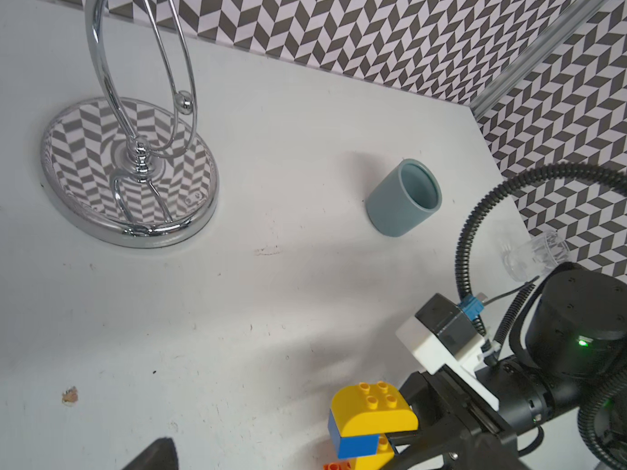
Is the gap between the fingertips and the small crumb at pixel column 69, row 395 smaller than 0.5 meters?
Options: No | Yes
Yes
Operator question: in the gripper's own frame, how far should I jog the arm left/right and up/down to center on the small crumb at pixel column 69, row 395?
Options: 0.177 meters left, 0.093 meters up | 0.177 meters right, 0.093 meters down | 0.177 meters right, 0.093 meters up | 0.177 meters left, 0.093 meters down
0.177 meters left, 0.093 meters down
